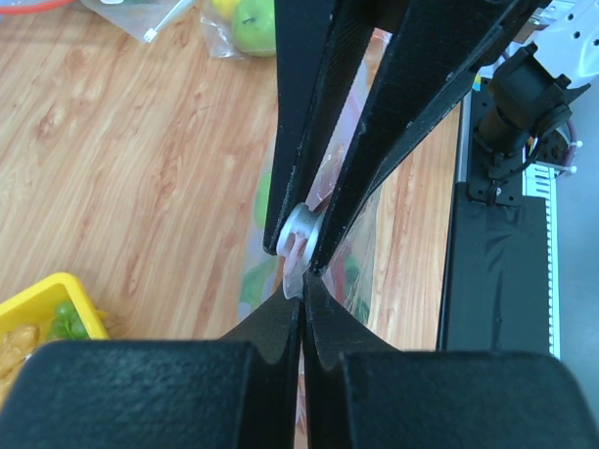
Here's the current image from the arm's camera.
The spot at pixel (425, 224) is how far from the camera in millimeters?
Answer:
The camera sees the spot at pixel (425, 224) at a depth of 481 mm.
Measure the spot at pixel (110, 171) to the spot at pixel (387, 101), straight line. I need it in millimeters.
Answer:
Measured in 3D, the distance from the spot at pixel (110, 171) to the spot at pixel (387, 101) is 497 mm.
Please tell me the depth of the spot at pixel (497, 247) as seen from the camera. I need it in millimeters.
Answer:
Seen from the camera, the spot at pixel (497, 247) lies at a depth of 467 mm.
